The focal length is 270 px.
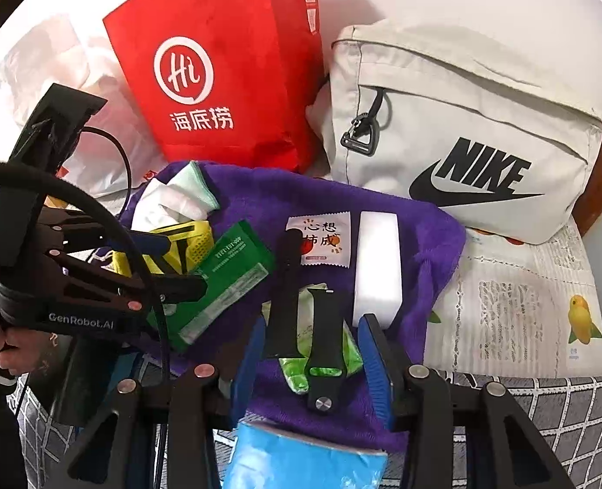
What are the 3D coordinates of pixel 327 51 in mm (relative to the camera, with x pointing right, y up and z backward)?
(30, 236, -263)

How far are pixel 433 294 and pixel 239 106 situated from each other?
251 millimetres

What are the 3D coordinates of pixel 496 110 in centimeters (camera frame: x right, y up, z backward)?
(17.1, 12.1, -16.7)

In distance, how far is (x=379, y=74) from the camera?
0.634ft

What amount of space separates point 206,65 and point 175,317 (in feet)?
0.783

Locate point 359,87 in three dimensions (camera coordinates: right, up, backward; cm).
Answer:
(5.3, 14.6, -21.2)

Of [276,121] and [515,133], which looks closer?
[515,133]

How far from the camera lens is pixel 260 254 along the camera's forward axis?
0.239 meters

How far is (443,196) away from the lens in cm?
22.0

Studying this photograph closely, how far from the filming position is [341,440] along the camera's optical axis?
0.413 ft

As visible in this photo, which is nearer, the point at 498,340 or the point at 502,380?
the point at 502,380

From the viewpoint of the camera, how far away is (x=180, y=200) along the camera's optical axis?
26.4 cm

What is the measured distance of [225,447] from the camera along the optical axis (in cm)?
15.9

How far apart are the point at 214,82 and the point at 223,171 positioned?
0.106 metres

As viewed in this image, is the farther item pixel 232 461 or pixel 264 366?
pixel 264 366

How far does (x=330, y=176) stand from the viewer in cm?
32.0

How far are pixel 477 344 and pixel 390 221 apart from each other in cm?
13.4

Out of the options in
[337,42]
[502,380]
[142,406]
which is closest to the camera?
[142,406]

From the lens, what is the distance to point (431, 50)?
0.166 meters

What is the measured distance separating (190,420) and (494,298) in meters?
0.260

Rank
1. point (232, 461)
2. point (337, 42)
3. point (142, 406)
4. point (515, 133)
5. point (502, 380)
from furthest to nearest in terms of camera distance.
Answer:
point (337, 42), point (515, 133), point (502, 380), point (232, 461), point (142, 406)

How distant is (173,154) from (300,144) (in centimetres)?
19.5

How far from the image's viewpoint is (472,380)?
0.510 ft
